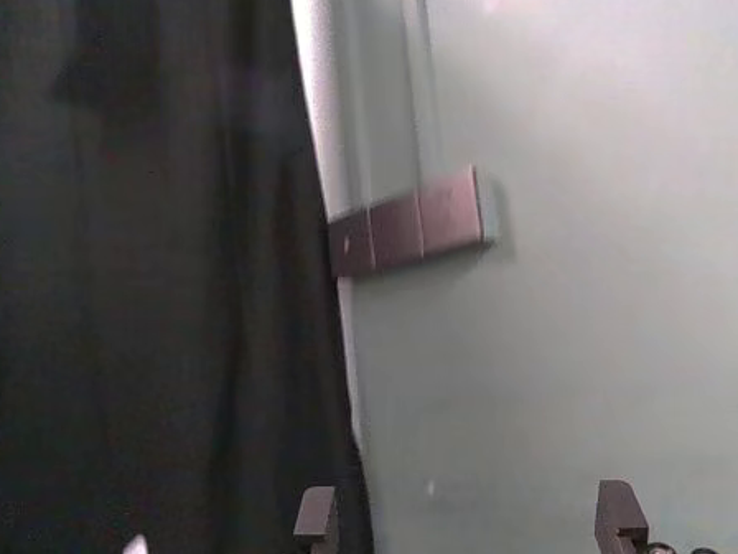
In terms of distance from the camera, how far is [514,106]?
0.762m

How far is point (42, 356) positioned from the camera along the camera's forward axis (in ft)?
2.536

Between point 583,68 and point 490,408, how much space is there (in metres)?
0.411

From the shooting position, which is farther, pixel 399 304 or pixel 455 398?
pixel 399 304

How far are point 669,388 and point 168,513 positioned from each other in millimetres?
607

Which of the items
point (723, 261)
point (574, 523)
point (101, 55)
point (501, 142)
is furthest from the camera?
point (101, 55)

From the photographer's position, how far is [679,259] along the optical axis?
0.628 m

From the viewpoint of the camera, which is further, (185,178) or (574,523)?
(185,178)

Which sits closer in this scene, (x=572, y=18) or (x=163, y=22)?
(x=572, y=18)

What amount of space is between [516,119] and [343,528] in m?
0.577

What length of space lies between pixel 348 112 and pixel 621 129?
42.4 centimetres

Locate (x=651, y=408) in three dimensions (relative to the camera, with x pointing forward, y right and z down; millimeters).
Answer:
(646, 290, 135)

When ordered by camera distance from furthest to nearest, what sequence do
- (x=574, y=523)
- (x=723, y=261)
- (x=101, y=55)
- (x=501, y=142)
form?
1. (x=101, y=55)
2. (x=501, y=142)
3. (x=574, y=523)
4. (x=723, y=261)

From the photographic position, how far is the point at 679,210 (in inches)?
24.74

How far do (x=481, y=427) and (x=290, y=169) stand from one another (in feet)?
1.493

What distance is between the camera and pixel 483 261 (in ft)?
2.602

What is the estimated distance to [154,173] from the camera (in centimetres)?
86.3

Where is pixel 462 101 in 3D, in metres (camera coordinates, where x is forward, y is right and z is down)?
(0.816, 0.119, -0.224)

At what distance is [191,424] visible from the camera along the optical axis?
0.849 m

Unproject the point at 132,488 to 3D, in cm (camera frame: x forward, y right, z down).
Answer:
(80.5, -28.2, 25.4)

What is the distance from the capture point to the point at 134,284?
2.736 feet

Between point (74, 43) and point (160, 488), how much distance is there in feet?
1.845

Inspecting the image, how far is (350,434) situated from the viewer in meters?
0.911
